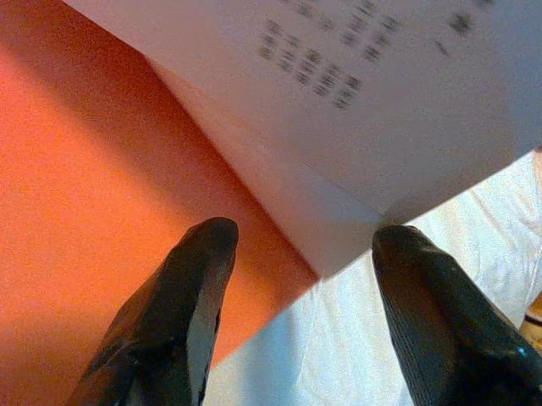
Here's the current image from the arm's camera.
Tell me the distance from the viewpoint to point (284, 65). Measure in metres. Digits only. 0.070
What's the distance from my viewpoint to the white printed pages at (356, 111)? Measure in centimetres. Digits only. 7.0
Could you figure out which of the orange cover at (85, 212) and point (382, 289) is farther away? orange cover at (85, 212)
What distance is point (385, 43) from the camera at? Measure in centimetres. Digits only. 6.0
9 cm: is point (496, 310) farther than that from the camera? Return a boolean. false
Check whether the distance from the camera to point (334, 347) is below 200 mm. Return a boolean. true
